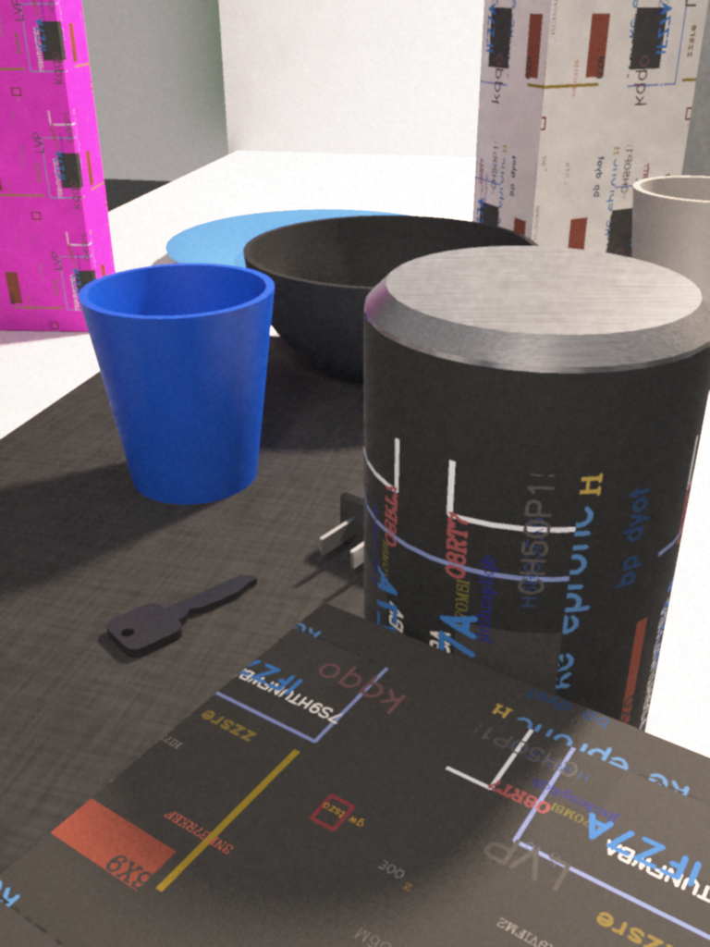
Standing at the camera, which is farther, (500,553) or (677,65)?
(677,65)

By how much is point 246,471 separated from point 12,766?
0.150 meters

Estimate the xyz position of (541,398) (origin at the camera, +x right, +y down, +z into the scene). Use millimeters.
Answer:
(30, -12, 149)

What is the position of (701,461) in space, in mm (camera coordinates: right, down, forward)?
(142, -5, 379)

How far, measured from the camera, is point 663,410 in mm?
154

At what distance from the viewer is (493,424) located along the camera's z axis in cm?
15.3

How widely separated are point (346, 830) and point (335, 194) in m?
0.803

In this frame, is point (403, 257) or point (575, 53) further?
point (403, 257)

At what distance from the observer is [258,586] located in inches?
11.76

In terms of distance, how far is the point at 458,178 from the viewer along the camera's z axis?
0.946 m

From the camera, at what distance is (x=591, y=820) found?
14.0cm

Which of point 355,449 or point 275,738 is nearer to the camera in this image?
point 275,738

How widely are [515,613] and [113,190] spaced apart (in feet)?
16.086

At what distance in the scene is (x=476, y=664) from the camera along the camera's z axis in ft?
0.567

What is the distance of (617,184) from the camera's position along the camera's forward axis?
500 mm

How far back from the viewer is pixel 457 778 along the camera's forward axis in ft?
0.485

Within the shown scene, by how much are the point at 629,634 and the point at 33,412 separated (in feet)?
1.067
